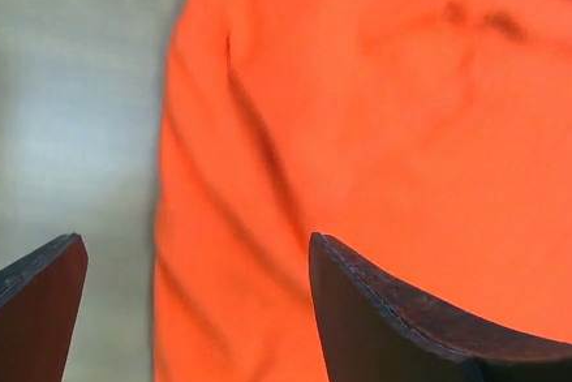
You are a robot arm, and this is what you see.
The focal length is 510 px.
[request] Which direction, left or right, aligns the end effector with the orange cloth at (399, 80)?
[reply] right
